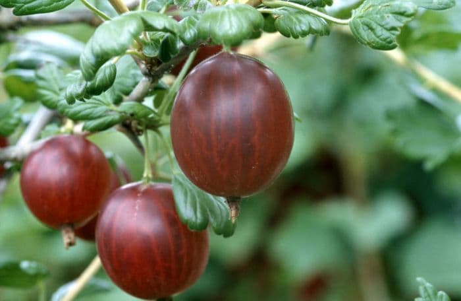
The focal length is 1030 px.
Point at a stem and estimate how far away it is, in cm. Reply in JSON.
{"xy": [176, 84], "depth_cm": 20.6}
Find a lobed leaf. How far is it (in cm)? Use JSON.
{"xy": [230, 24], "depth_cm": 16.4}
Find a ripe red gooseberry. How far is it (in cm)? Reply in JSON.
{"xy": [232, 126], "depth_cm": 17.2}
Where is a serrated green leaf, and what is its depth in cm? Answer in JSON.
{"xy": [120, 37], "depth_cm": 16.2}
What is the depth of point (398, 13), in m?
0.174
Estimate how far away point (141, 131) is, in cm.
21.3
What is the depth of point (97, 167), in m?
0.220
